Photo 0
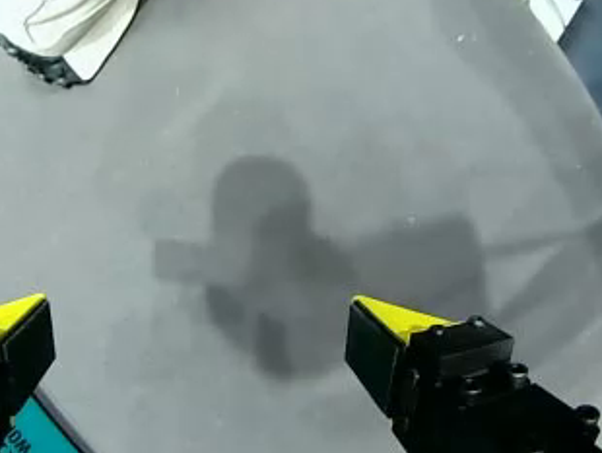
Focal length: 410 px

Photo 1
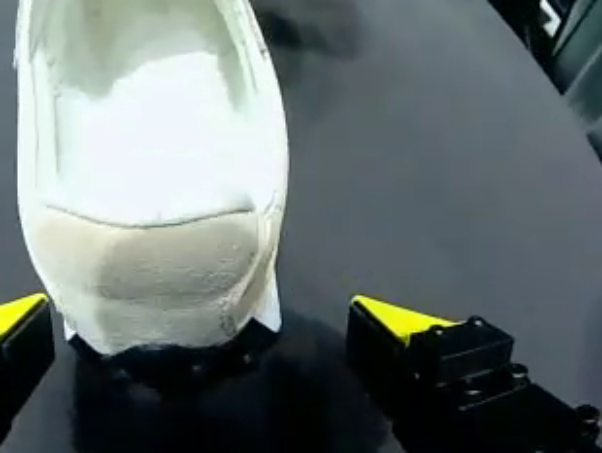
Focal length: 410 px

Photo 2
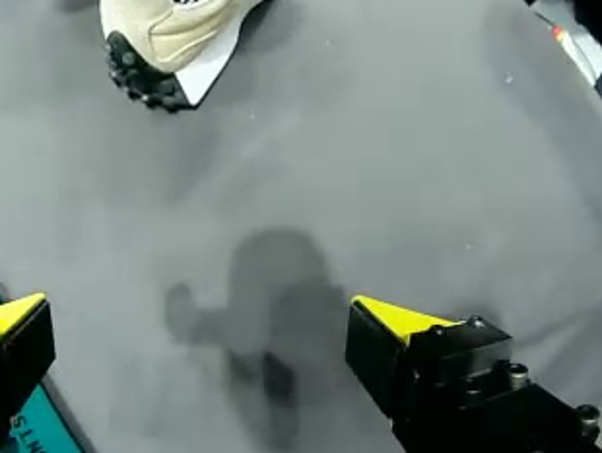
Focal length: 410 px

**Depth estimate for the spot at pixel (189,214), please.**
29.7 cm.

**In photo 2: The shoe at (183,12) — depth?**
23.2 cm.

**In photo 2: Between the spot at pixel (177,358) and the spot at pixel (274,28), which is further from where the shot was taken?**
The spot at pixel (274,28).

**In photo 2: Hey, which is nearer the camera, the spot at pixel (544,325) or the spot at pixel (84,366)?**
The spot at pixel (84,366).

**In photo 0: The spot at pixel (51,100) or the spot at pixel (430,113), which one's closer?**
The spot at pixel (51,100).

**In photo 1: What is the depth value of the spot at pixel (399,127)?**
23.8 cm.

